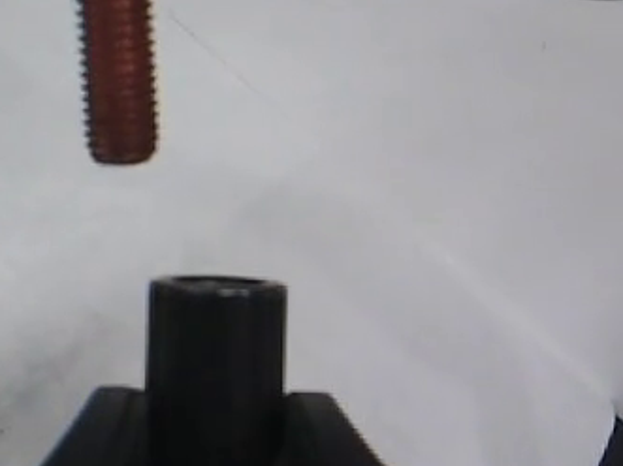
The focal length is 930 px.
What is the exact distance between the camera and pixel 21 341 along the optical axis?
0.471 m

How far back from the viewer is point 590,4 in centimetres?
68.1

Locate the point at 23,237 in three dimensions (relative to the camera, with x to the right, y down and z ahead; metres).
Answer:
(-0.166, 0.003, 0.523)

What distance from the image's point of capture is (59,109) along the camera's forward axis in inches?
24.74

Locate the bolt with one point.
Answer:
(121,51)

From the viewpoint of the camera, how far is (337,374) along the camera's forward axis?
1.969 ft

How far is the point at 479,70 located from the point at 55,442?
0.444m

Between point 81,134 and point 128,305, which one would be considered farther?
point 81,134

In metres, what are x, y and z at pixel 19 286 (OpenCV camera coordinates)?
(-0.159, 0.030, 0.496)

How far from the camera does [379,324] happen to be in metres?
0.667

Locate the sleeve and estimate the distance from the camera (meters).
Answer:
(215, 419), 0.110 meters

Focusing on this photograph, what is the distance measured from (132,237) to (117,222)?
0.55 inches

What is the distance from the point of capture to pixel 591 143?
720 millimetres

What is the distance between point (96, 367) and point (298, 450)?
1.334 ft

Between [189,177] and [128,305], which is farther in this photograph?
[189,177]

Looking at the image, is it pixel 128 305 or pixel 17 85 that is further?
pixel 17 85

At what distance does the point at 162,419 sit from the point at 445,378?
0.572 meters

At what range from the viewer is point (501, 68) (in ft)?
2.370

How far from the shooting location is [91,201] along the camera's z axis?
580mm
